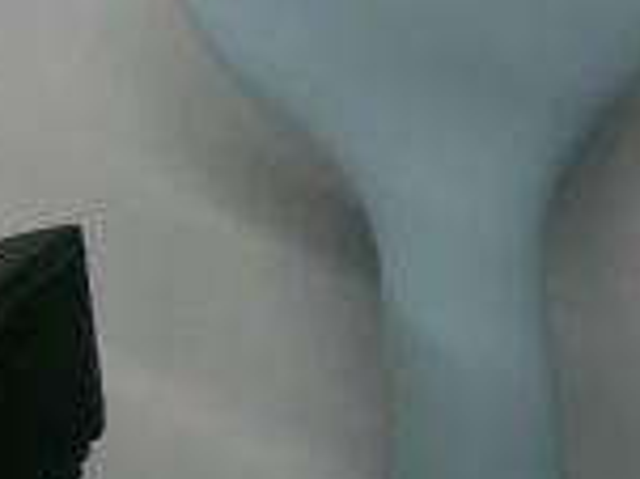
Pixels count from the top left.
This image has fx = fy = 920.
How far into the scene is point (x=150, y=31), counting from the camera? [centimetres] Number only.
14.4
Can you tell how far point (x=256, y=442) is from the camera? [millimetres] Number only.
139
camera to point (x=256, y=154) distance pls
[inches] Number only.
5.6
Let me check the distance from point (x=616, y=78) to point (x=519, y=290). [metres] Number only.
0.028
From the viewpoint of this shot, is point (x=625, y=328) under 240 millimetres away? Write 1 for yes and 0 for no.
1
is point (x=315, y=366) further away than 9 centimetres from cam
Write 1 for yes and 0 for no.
1
